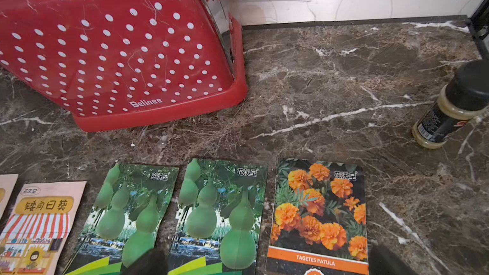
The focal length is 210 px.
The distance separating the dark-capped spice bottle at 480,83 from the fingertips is 9.3 in.
